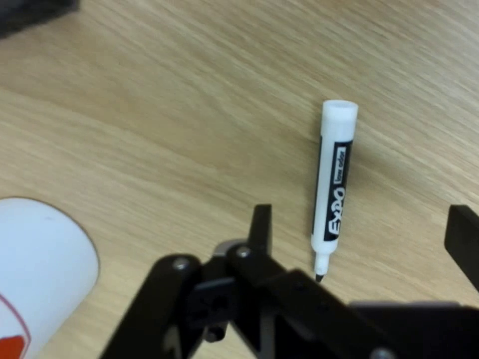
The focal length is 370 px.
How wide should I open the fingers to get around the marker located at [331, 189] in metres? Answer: 0.017
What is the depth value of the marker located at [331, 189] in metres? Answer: 0.207
